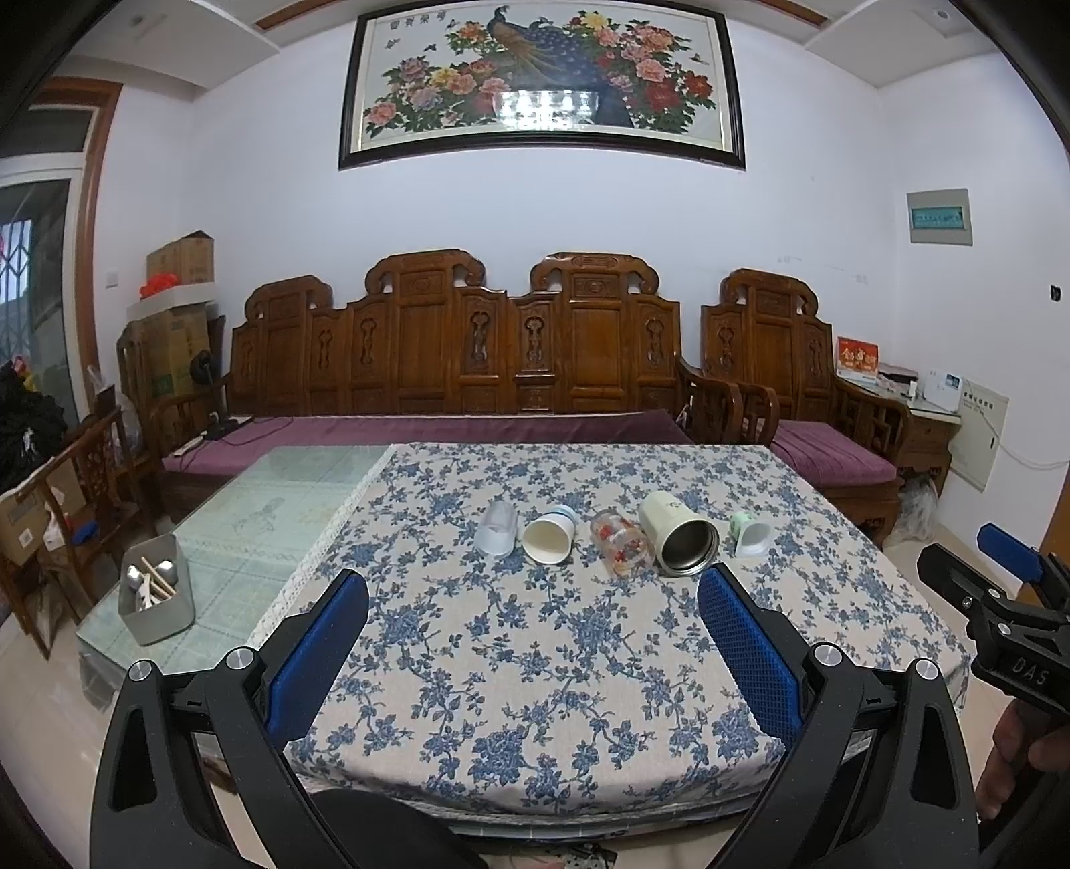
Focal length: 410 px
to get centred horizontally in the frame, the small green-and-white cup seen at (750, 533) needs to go left.
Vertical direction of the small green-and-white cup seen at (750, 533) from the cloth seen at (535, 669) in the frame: up
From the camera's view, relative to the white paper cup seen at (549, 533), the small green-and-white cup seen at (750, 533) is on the right.
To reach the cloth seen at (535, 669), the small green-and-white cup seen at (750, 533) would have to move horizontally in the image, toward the left.
